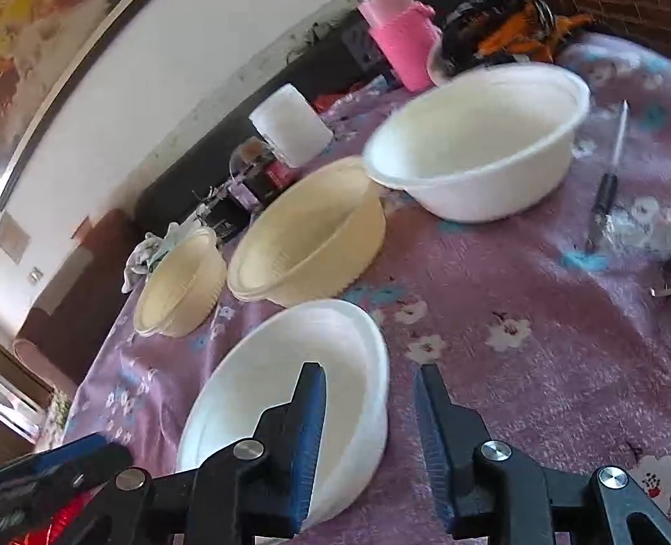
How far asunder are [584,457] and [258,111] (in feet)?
1.897

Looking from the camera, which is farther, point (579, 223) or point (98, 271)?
point (98, 271)

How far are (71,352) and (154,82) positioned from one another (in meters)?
1.293

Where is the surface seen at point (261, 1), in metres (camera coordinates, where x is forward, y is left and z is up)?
(1.453, 0.356, 1.209)

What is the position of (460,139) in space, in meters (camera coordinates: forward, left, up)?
(0.284, -0.096, 0.103)

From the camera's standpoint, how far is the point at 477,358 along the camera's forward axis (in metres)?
0.176

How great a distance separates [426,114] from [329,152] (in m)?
0.282

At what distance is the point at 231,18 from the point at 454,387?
1867mm

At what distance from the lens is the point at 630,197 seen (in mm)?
170

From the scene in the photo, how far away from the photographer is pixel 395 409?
18.6 centimetres

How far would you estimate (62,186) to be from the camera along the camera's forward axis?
1.904m

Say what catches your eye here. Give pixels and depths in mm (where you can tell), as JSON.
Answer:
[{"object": "framed painting", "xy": [49, 7]}, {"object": "pen", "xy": [606, 177], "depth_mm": 183}]

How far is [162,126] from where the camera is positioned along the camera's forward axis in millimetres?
1769

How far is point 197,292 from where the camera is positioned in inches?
15.34

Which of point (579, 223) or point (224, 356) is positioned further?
point (224, 356)

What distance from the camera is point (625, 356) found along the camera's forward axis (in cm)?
12.4

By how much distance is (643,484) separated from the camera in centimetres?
8.8

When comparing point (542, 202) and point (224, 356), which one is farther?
point (224, 356)
